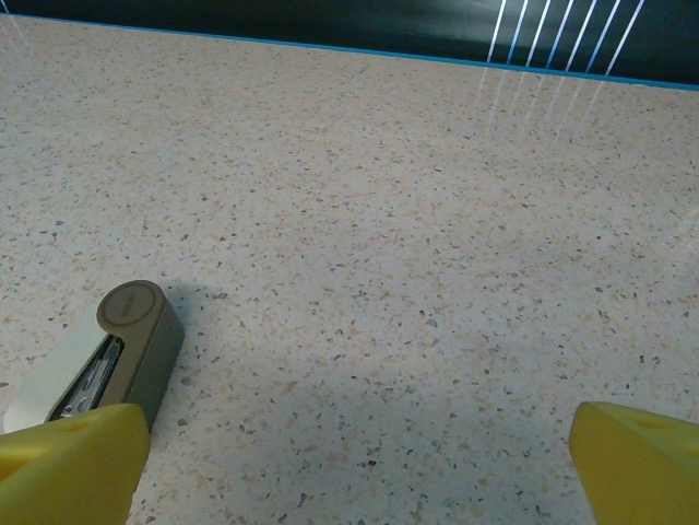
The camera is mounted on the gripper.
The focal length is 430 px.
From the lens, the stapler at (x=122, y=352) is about 0.155 m away.
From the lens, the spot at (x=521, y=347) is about 0.193 m away.
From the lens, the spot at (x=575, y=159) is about 0.292 m away.
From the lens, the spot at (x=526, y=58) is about 0.407 m away.
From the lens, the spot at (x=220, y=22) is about 0.435 m away.
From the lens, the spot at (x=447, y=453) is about 0.162 m away.
